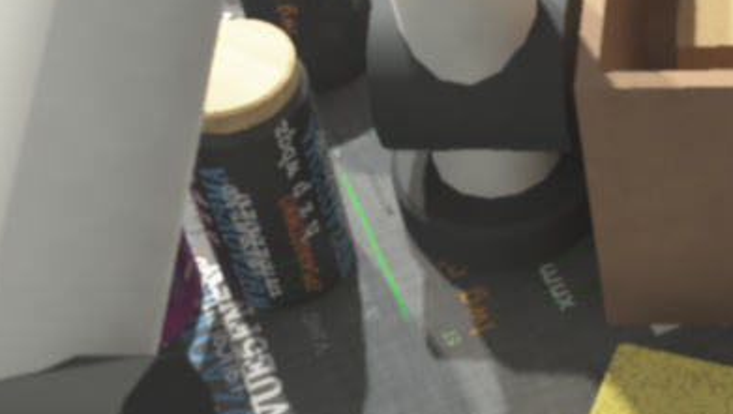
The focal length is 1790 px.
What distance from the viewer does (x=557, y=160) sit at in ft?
3.110

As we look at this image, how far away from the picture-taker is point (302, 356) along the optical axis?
93.7cm

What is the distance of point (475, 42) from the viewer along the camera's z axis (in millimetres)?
849

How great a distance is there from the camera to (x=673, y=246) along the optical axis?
2.822ft

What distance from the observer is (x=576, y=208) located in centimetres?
93.1

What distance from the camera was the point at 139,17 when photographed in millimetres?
450

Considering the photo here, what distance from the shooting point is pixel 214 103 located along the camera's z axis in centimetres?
85.6
